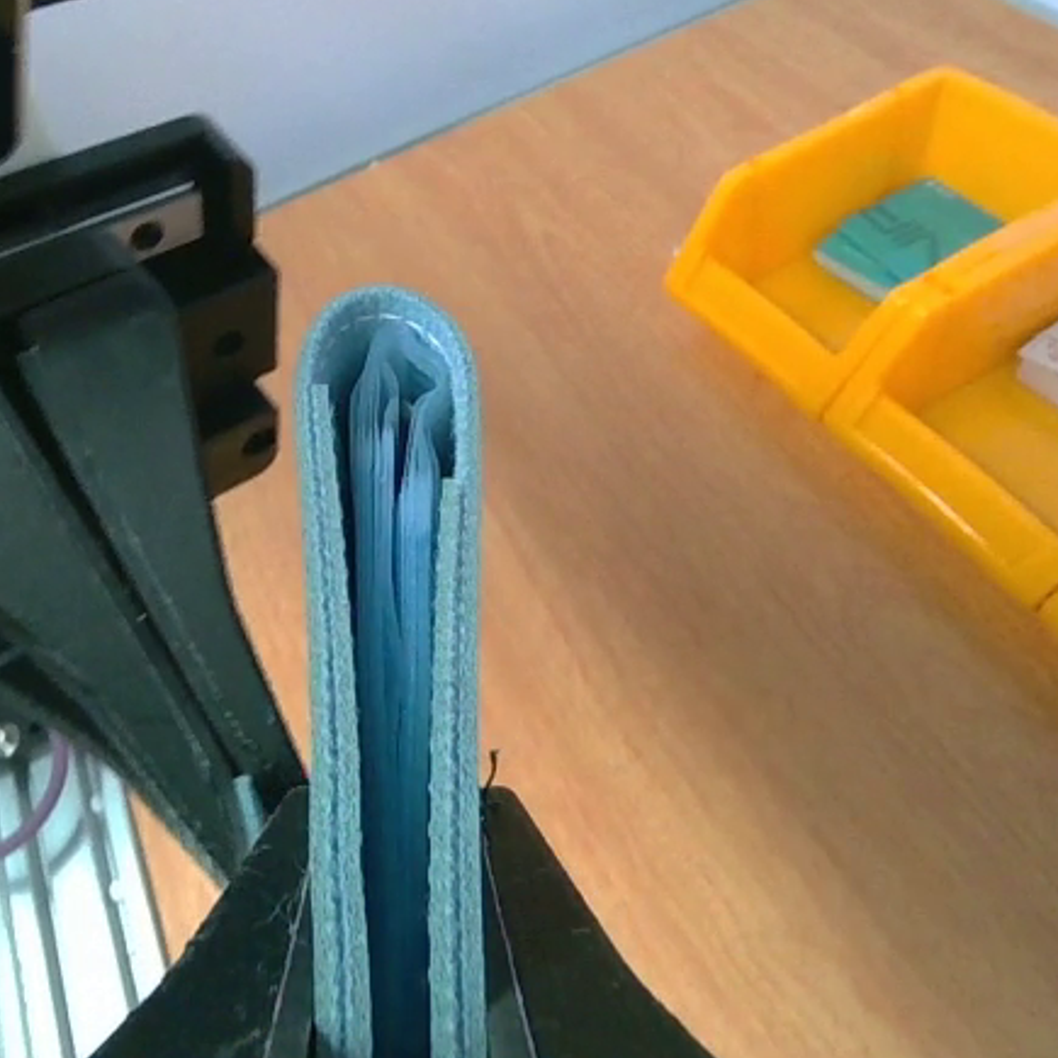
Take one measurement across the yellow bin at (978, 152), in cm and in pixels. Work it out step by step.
True size ≈ 18.1 cm
Opposite edges: (722, 332), (1027, 102)
Size in pixels = √((1027 - 722)² + (332 - 102)²) = 382 px
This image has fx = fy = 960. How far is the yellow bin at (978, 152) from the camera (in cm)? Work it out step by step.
Distance from the camera = focal length · true size / size in pixels = 960 · 18.1 / 382 = 45.5 cm
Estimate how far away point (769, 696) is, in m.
0.401
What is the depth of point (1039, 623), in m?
0.395
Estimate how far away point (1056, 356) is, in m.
0.438
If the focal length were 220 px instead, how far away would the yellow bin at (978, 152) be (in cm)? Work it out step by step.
Distance from the camera = focal length · true size / size in pixels = 220 · 18.1 / 382 = 10.4 cm
